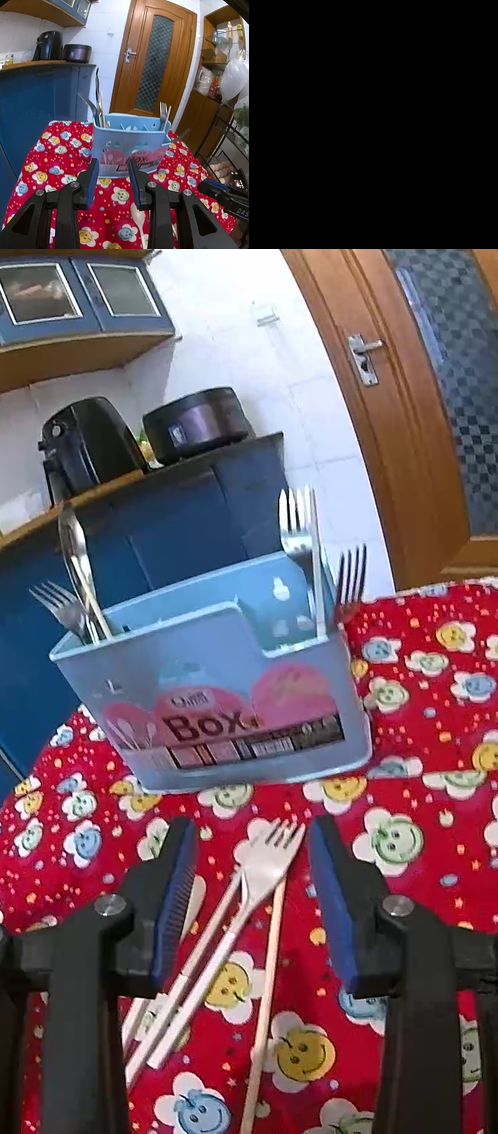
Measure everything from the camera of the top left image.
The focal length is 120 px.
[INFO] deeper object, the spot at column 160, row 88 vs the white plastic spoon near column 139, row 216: The spot at column 160, row 88
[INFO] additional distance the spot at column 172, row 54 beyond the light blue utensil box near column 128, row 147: 92.1 centimetres
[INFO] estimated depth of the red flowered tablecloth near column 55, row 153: 28.7 centimetres
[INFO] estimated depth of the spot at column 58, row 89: 69.0 centimetres
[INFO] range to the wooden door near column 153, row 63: 122.4 centimetres
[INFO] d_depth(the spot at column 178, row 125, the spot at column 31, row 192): 123.6 centimetres
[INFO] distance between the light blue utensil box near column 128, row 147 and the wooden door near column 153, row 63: 129.5 centimetres
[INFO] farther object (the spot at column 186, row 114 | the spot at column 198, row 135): The spot at column 186, row 114
